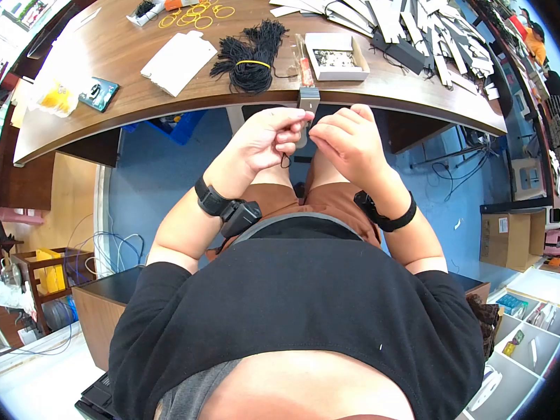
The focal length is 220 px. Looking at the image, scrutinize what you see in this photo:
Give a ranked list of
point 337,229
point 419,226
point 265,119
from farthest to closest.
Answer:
point 337,229, point 419,226, point 265,119

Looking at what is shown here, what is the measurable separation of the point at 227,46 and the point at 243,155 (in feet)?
0.825

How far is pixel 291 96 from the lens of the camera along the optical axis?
0.377 meters

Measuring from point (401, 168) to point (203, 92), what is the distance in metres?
1.217

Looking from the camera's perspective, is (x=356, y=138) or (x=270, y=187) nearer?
(x=356, y=138)

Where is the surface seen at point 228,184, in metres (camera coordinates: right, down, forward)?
(-0.071, -0.036, 0.294)

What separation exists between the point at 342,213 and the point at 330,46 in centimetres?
36.0

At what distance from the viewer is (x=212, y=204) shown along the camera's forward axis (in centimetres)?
29.9

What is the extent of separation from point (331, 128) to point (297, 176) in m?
0.825

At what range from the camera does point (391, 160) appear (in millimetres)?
1165

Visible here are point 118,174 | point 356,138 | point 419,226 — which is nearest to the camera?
point 356,138

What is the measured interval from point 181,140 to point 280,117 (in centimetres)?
94.8

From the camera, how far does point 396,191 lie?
27.9cm

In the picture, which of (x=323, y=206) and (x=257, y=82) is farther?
(x=323, y=206)

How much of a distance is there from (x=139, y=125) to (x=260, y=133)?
1.078m

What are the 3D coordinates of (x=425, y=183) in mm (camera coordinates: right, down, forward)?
(917, -156, 1128)

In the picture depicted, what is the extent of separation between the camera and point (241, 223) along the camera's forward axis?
309mm

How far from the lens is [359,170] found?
253mm

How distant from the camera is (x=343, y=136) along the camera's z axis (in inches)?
9.41

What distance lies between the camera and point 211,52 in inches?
12.59

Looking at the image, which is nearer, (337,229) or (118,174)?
(337,229)

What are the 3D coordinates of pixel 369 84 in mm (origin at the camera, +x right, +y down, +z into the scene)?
(175, -236, 337)

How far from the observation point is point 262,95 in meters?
0.344
